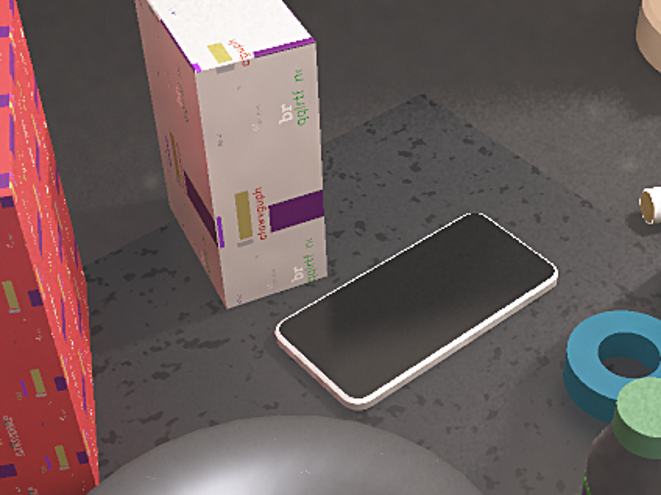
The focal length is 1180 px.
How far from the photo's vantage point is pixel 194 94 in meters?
0.56

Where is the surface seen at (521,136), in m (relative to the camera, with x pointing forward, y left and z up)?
(0.754, -0.123, 0.072)

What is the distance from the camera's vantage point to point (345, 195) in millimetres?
715

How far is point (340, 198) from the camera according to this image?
2.339ft

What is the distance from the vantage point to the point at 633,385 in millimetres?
448

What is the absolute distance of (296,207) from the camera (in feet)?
2.04

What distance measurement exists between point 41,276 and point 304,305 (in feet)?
0.65

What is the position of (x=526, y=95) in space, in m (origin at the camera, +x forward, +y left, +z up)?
(0.787, -0.131, 0.102)

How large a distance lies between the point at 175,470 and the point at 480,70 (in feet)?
1.27

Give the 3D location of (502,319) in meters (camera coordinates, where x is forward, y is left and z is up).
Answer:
(0.631, -0.093, -0.039)

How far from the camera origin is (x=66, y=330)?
530 mm

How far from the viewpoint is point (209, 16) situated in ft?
1.89

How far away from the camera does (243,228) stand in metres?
0.61

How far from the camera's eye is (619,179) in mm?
719
